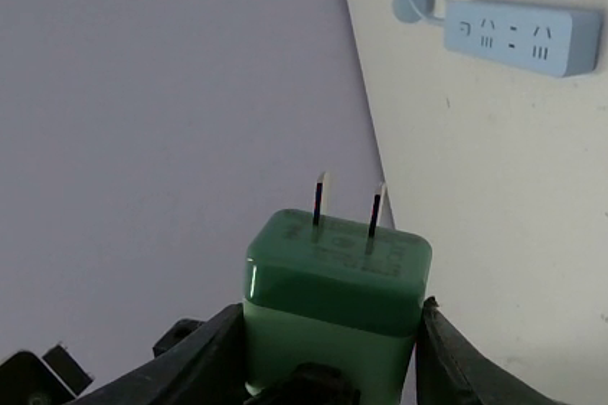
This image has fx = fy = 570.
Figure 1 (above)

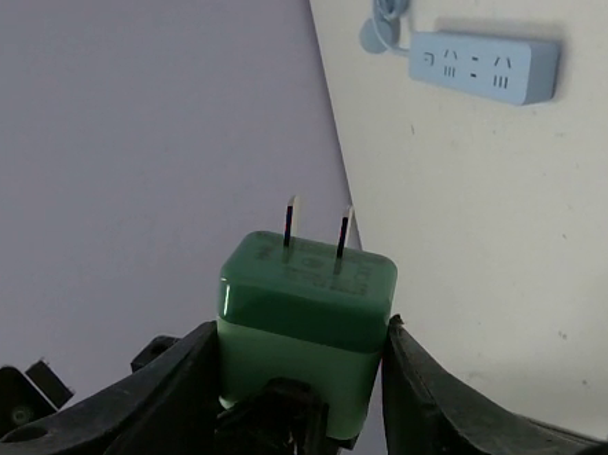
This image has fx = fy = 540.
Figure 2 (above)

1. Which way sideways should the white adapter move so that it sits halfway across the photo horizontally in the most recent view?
left
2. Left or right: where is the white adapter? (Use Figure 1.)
right
